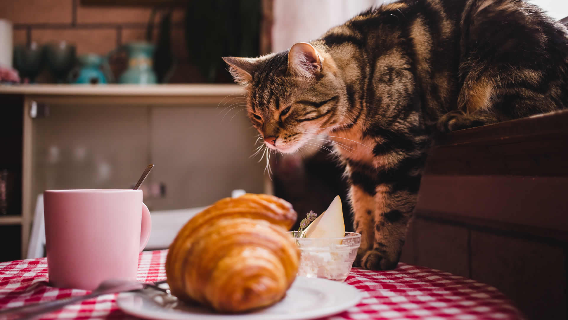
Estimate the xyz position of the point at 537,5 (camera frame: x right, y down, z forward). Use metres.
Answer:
(0.53, -0.32, 0.85)

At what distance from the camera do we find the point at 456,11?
913 mm

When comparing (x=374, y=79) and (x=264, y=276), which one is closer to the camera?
(x=264, y=276)

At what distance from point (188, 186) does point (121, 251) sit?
5.20ft

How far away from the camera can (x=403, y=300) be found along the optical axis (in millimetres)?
451

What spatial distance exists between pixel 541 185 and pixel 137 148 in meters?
1.72

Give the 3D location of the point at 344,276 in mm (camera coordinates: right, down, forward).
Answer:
(83, 158, 562)

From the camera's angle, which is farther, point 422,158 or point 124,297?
point 422,158

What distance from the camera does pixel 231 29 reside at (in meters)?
2.05

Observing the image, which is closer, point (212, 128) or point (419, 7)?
point (419, 7)

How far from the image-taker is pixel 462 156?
0.82 meters

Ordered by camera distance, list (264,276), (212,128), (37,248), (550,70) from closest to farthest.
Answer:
(264,276) < (550,70) < (37,248) < (212,128)

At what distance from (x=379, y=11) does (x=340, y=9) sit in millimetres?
941

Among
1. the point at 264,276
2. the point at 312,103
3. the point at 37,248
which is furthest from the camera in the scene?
the point at 37,248

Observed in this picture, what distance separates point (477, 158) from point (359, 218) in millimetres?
263

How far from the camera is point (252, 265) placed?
348 millimetres

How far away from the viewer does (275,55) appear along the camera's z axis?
102cm

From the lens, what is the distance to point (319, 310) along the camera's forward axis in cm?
36

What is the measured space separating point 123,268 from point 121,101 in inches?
64.2

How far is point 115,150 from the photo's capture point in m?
2.01

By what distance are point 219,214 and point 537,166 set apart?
0.51 metres

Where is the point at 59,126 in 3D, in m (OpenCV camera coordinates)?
(-1.07, -0.16, 1.97)

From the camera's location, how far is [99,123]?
1.99 metres
